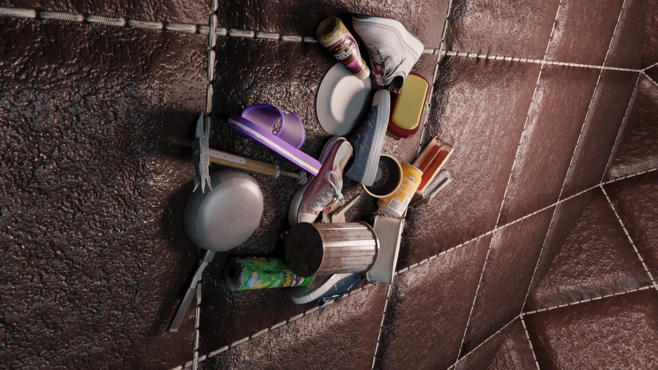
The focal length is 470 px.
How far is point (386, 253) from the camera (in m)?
1.28
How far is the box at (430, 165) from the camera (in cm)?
138.8
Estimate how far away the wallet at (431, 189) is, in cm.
142.8
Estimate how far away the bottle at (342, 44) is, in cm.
100.5
